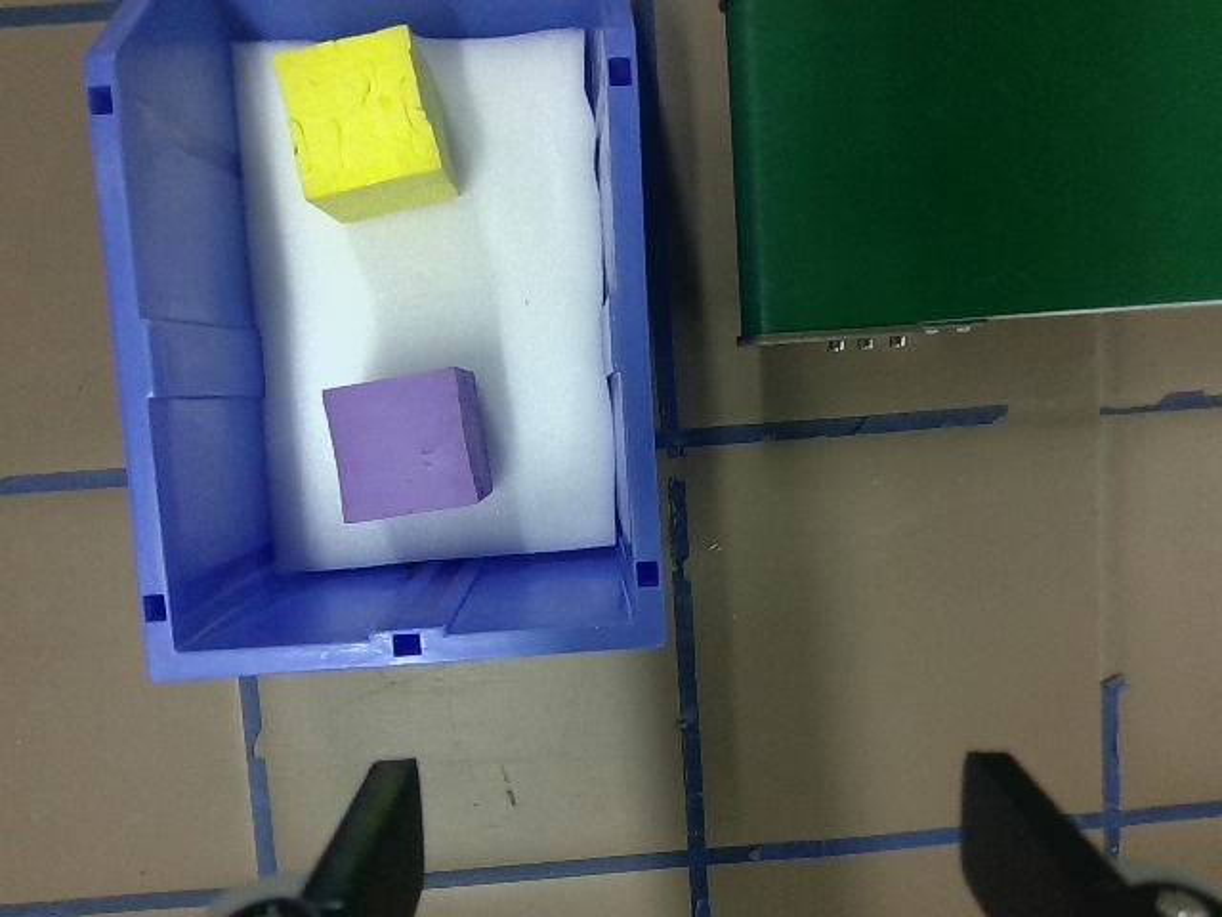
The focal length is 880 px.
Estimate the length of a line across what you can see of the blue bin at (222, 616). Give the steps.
True size: about 19.7 cm
Edges: (116, 342), (646, 309)
Size in pixels = sqrt((646 - 116)^2 + (342 - 309)^2) = 531 px
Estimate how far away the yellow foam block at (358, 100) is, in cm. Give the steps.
True size: about 7.4 cm
Edges: (345, 39), (384, 212)
Size in pixels = sqrt((384 - 345)^2 + (212 - 39)^2) = 177 px
Distance from the camera = focal length * true size / size in pixels = 880 * 7.4 / 177 = 36.8 cm
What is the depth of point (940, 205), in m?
0.396
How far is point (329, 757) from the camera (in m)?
0.485
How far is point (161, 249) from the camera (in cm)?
34.7
